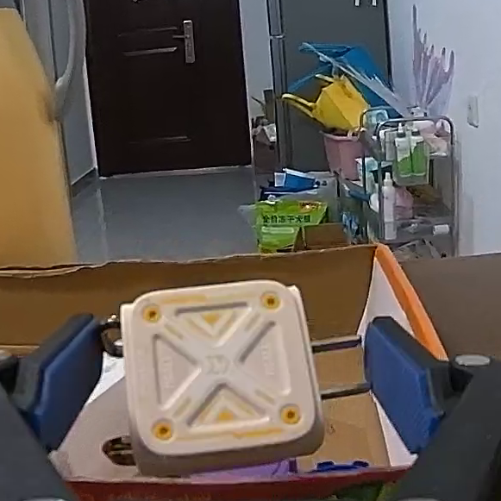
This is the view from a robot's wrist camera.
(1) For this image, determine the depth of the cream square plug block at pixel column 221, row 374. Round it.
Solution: The distance between the camera and the cream square plug block at pixel column 221, row 374 comes out to 12 cm.
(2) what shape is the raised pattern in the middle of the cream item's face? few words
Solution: an X shape
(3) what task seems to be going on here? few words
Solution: moving an item into or out of a box
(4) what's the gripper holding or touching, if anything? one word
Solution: block
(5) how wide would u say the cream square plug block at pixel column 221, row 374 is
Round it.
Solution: To grasp the cream square plug block at pixel column 221, row 374, the gripper must open about 4 cm.
